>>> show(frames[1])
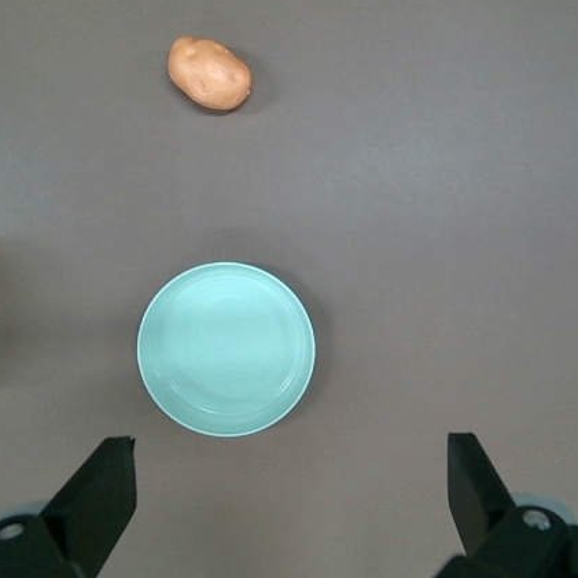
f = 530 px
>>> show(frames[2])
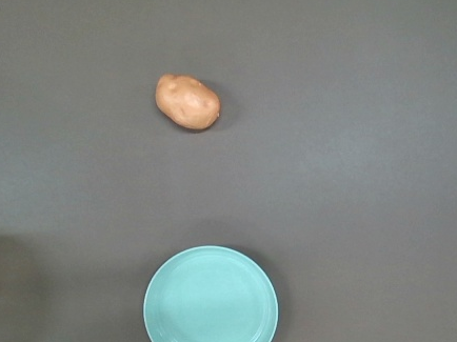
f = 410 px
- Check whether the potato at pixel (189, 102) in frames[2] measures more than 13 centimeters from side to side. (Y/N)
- N
